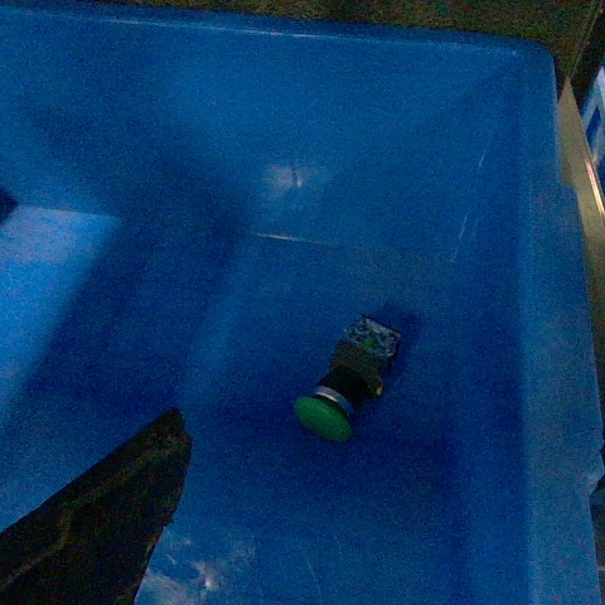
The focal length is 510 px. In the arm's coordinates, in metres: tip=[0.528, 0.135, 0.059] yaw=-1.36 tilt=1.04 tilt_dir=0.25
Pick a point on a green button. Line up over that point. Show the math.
Green button: pixel (339, 395)
Where the gripper would land: (393, 533)
Error right in the picture ≈ -0.029 m
Error up in the picture ≈ 0.072 m
Picture right, in the arm's axes = (cos(yaw), sin(yaw)) = (cos(-1.36), sin(-1.36)) = (0.209, -0.978)
Picture up, in the arm's axes = (-sin(yaw), cos(yaw)) = (0.978, 0.209)
Move = error right × picture right + error up × picture up = -0.029 × (0.209, -0.978) + 0.072 × (0.978, 0.209) = (0.064, 0.043) m
Goal = tip + move = (0.528, 0.135) + (0.064, 0.043) = (0.592, 0.178) m
Distance to move = √(0.064² + 0.043²) = 0.077 m
Lined up to begin with (within 0.02 m)? 0.077 ≥ 0.02, so no
